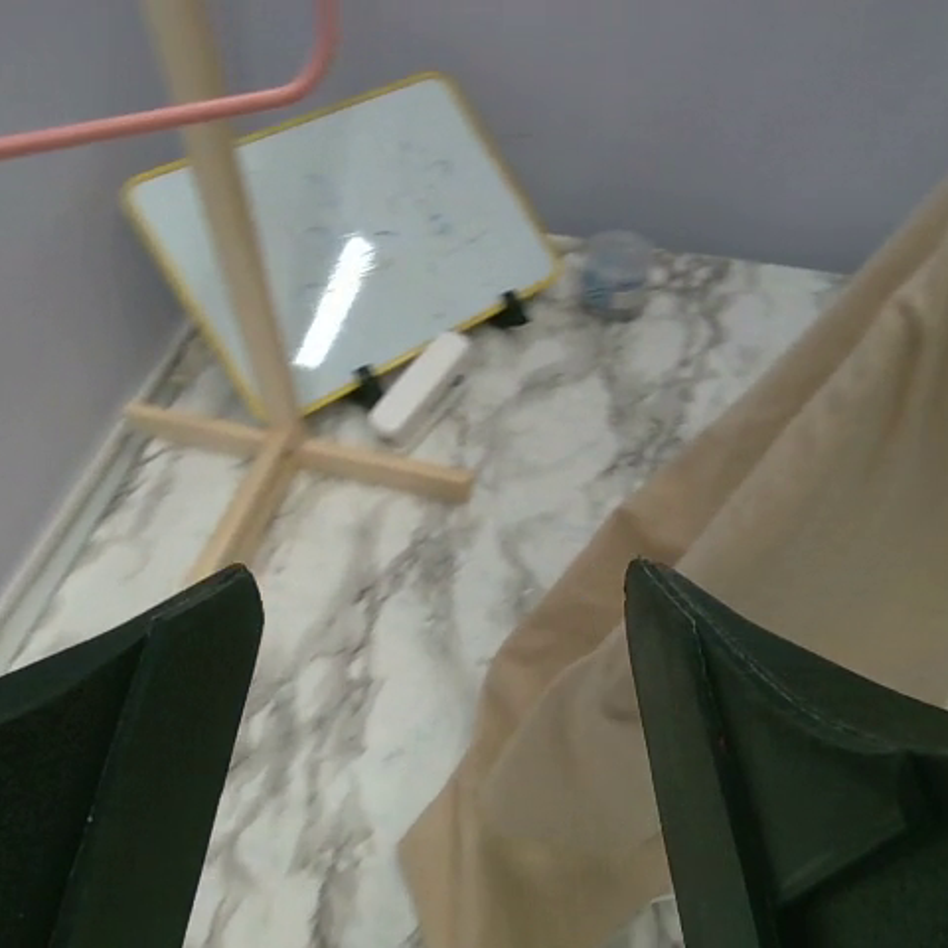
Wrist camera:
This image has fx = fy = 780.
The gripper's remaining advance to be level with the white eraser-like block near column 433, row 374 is 0.351 m.
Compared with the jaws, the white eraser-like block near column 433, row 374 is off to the left.
